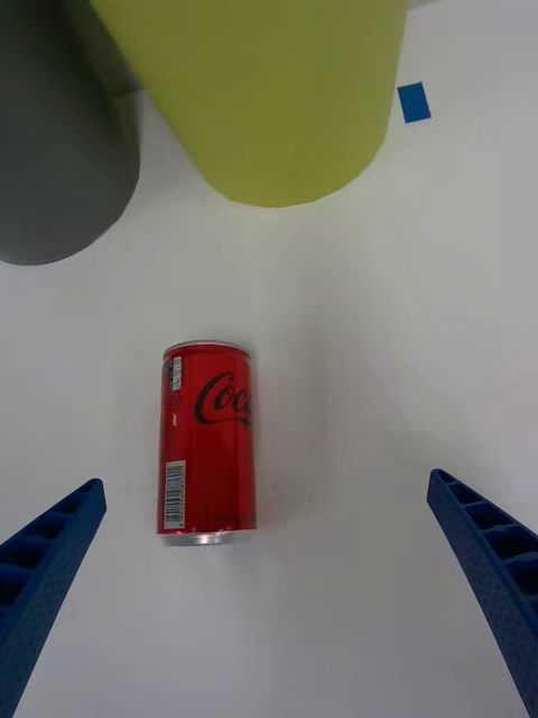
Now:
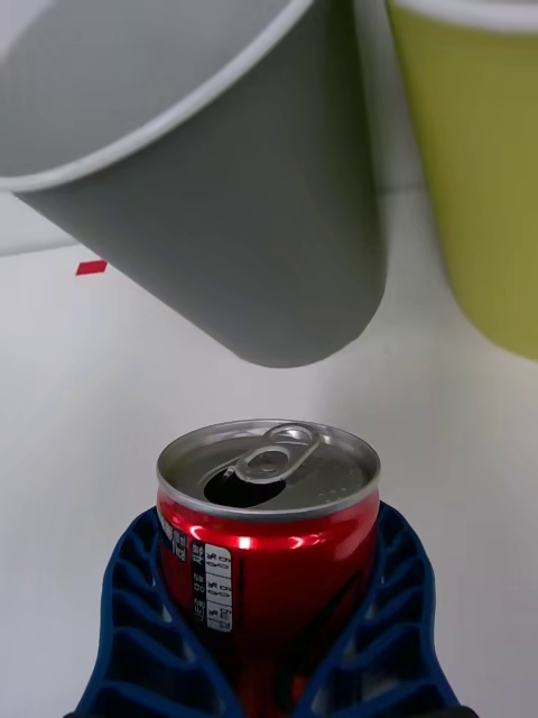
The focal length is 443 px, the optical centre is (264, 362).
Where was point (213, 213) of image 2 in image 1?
out of view
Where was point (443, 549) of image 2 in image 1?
hidden
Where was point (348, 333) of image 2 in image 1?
[103, 214]
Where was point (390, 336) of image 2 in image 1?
[146, 212]
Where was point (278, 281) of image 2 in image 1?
out of view
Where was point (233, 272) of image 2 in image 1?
out of view
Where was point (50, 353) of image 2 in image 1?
out of view
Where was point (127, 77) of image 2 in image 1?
out of view
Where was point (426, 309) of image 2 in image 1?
[175, 183]
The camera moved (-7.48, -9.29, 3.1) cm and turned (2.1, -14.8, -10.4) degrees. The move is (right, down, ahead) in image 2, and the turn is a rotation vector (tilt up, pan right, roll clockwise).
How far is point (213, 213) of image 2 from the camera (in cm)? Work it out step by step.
Match in image 1: out of view, so can't triangulate
Depth by eye ≈ 18.8 cm
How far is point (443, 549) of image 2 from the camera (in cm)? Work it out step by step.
Match in image 1: hidden, so can't triangulate
Depth by eye ≈ 26.3 cm
